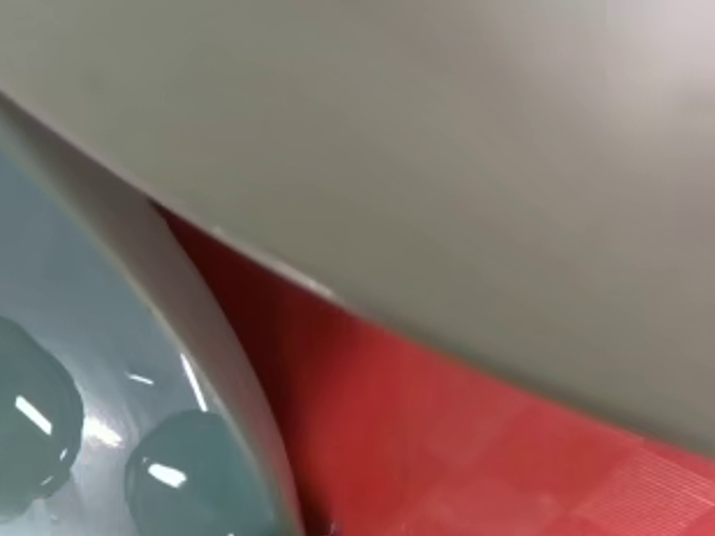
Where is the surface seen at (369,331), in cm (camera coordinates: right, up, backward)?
(0.1, -0.7, -7.9)

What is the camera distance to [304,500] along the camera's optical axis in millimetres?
92

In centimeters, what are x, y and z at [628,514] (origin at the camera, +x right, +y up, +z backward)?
(3.1, -2.9, -8.7)

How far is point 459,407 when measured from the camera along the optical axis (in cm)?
8.2

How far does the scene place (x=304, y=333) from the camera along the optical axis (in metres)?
0.081

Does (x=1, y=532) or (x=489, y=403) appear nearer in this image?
(x=489, y=403)

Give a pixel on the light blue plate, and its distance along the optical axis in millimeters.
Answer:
(241, 514), 92 millimeters

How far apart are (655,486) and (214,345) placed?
2.04 inches

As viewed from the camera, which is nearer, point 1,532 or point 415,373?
point 415,373

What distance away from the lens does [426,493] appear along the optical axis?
90 millimetres

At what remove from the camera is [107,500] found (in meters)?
0.098

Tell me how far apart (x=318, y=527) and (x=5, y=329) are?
0.047 m

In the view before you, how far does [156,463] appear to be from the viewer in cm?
9.3

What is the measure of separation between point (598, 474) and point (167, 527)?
0.055 meters

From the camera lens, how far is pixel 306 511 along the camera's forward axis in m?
0.094

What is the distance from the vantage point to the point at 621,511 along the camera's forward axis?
8.7cm
